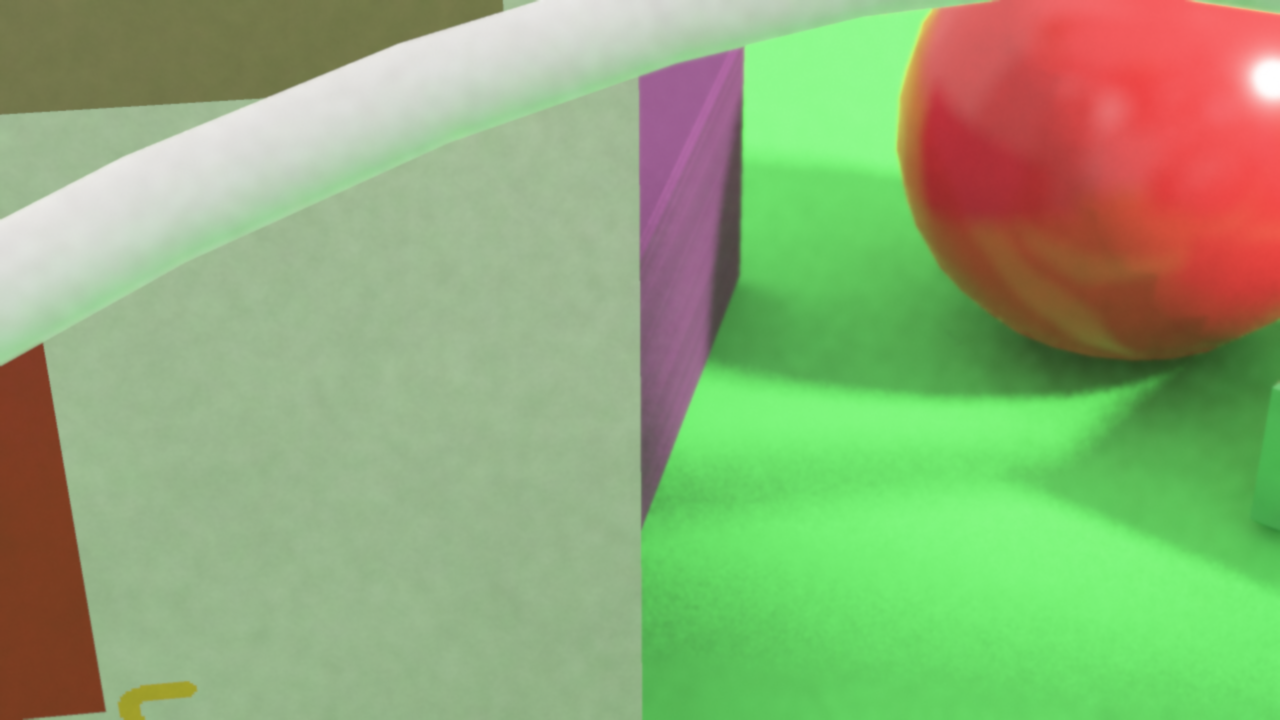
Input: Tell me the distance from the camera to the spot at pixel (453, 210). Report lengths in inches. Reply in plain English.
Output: It's roughly 9.3 in from the lens.
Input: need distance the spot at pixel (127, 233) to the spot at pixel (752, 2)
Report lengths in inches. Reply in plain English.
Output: They're about 2.4 in apart.
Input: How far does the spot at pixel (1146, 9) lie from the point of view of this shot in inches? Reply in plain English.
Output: I'd say 13.8 in.
